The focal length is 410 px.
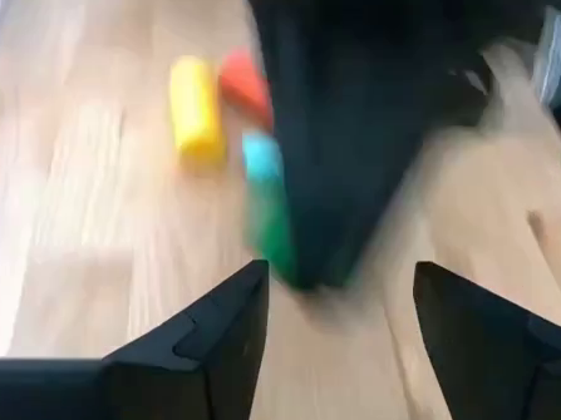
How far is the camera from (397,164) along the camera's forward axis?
0.092 m

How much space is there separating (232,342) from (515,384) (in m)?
0.046

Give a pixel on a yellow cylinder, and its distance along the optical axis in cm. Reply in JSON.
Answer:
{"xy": [196, 104], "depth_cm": 25.2}

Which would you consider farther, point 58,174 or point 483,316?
point 58,174

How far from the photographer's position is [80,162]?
0.795ft

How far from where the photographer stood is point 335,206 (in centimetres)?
9.4

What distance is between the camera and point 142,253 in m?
0.222

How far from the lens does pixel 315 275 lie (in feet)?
0.321

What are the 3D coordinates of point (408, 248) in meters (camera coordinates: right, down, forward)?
(0.085, 0.026, 0.263)

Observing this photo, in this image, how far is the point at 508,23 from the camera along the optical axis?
8.0cm

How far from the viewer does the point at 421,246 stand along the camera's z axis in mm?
266

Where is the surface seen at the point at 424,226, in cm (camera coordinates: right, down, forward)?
(10.0, 1.1, 27.6)

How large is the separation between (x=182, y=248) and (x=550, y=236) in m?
0.271

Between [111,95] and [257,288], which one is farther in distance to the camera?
[111,95]

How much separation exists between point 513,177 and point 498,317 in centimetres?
30.2

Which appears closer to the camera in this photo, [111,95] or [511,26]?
[511,26]

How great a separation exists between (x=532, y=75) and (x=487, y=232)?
231mm

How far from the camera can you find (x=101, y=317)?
0.201m
